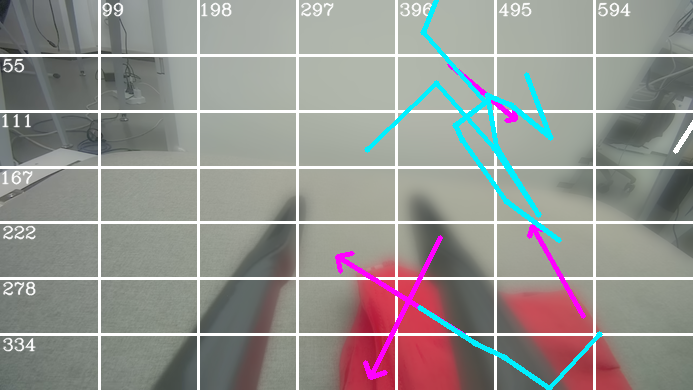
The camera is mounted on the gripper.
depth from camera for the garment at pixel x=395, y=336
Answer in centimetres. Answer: I'd estimate 17.4 cm.
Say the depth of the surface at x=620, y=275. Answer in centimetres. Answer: The surface at x=620, y=275 sits about 33.5 cm away.
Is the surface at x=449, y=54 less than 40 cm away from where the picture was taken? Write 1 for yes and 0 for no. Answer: 0
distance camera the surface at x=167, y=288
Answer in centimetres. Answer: Depth: 21.7 cm.
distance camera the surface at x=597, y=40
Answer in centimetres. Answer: 62.2 cm from the camera.
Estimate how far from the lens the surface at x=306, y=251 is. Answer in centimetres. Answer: Roughly 27.8 cm.
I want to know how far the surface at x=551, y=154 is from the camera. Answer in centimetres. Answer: 78.8 cm, roughly.
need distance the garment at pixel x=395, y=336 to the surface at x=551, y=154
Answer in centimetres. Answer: Estimated: 87.5 cm.
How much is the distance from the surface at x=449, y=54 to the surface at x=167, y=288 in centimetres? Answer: Somewhere around 68.6 cm.
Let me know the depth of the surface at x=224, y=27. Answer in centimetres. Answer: It's 55.1 cm away.
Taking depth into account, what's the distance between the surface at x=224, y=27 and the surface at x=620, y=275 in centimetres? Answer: Roughly 80.5 cm in a straight line.
